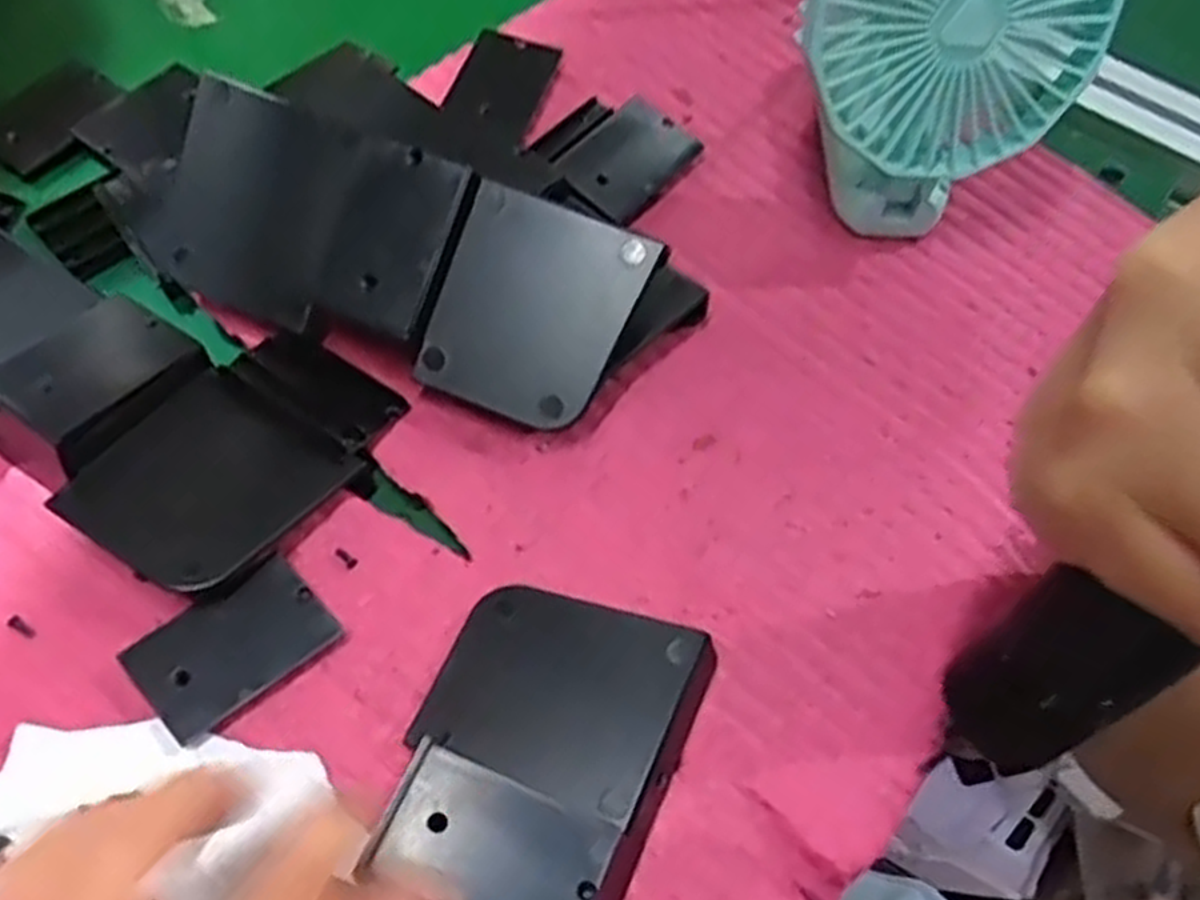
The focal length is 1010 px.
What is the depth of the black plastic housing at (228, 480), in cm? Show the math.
Edge pixels: (105, 550), (369, 375)
Actual size ≈ 10.1 cm
Size in the image = √((369 − 105)² + (550 − 375)²) = 317 px
Depth = focal length × actual size / size in the image = 1010 × 10.1 / 317 = 32.2 cm
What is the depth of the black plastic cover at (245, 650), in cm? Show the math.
Edge pixels: (149, 705), (310, 589)
Actual size ≈ 6.0 cm
Size in the image = √((310 − 149)² + (705 − 589)²) = 198 px
Depth = focal length × actual size / size in the image = 1010 × 6.0 / 198 = 30.6 cm
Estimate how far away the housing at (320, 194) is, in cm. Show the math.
Edge pixels: (148, 175), (435, 281)
Actual size ≈ 10.2 cm
Size in the image = √((435 − 148)² + (281 − 175)²) = 306 px
Depth = focal length × actual size / size in the image = 1010 × 10.2 / 306 = 33.7 cm
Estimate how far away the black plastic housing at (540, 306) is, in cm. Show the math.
Edge pixels: (574, 210), (496, 415)
Actual size ≈ 7.2 cm
Size in the image = √((574 − 496)² + (415 − 210)²) = 219 px
Depth = focal length × actual size / size in the image = 1010 × 7.2 / 219 = 33.2 cm
